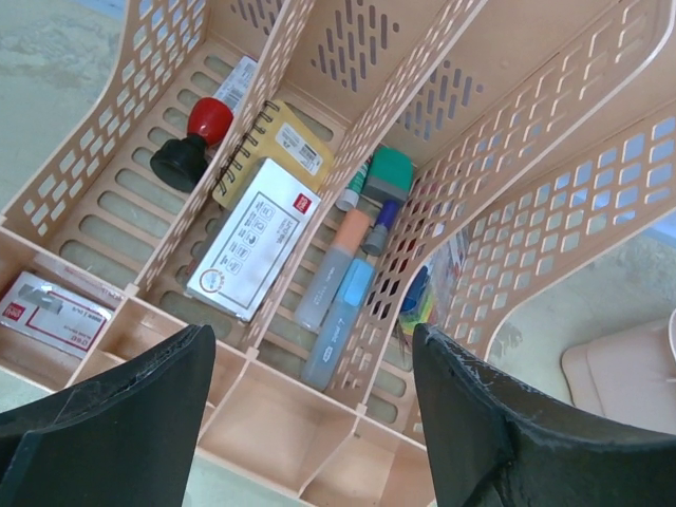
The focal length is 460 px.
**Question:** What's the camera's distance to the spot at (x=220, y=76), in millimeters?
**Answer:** Roughly 420mm

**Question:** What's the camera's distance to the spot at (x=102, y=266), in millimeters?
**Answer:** Roughly 336mm

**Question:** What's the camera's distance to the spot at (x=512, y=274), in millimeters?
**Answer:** Roughly 365mm

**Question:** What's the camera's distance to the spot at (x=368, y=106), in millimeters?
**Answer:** Roughly 408mm

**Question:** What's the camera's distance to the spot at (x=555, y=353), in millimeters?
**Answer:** Roughly 482mm

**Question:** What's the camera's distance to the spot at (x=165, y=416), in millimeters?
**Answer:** Roughly 103mm

